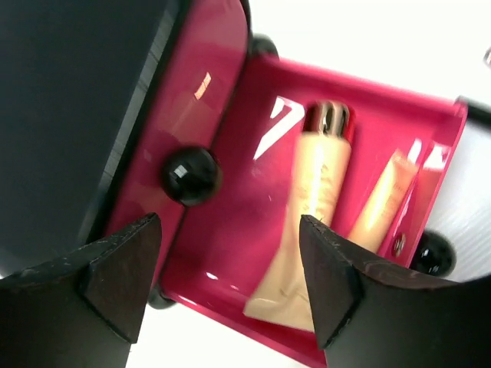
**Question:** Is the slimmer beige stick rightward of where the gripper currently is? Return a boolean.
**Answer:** True

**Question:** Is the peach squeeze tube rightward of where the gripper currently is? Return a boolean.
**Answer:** True

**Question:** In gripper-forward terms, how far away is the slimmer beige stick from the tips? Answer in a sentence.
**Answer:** The axial distance from the jaws to the slimmer beige stick is 1.0 inches.

